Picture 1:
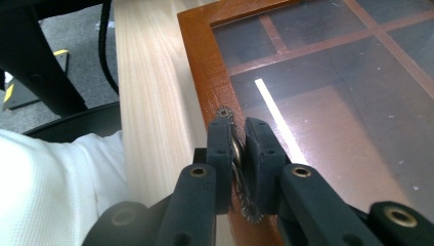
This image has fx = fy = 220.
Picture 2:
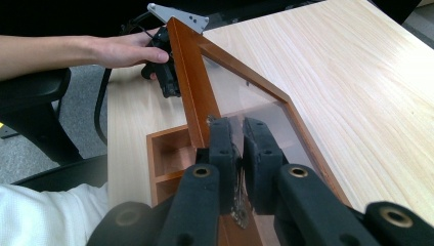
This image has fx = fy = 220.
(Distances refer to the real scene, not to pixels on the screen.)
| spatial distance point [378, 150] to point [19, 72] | 21.9 inches. |
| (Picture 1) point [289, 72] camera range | 7.7 inches. |
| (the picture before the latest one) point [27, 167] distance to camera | 8.5 inches. |
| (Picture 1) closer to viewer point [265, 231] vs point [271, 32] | Point [265, 231]. |
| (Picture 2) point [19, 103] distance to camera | 13.5 inches. |
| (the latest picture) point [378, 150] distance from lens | 12.3 inches. |
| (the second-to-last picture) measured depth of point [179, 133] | 7.7 inches. |
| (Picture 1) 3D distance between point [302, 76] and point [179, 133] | 4.7 inches. |
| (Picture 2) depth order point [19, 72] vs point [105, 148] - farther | Point [105, 148]. |
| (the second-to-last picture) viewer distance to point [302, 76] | 7.6 inches. |
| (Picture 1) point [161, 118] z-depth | 8.2 inches. |
